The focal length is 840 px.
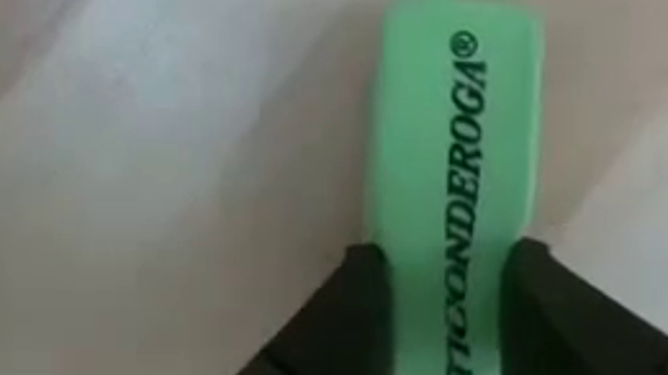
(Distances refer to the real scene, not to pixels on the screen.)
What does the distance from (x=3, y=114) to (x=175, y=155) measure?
0.079 ft

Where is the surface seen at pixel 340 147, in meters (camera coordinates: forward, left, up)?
(0.119, -0.001, 0.006)

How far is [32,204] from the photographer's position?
11.8cm

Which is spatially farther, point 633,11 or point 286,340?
point 633,11

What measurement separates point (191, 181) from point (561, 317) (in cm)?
5.6

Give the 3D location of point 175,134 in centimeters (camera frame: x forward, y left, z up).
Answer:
(11.8, 2.2, 0.7)

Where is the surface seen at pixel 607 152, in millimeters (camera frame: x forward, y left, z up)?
(120, -40, 5)

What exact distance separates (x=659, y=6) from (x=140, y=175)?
0.078 metres

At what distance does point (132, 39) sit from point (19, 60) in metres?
0.016

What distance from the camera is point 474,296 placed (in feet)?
0.361

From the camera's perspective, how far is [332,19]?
0.390 feet

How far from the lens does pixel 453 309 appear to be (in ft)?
0.361

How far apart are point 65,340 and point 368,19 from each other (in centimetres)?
6.1

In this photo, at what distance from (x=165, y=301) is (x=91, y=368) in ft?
0.044

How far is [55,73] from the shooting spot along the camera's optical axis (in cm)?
11.8

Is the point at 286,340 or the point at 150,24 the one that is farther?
the point at 150,24

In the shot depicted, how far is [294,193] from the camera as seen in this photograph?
0.390ft

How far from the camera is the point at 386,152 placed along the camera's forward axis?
113 millimetres

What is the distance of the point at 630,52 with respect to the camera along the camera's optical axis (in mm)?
120

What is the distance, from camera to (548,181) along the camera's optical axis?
0.394ft
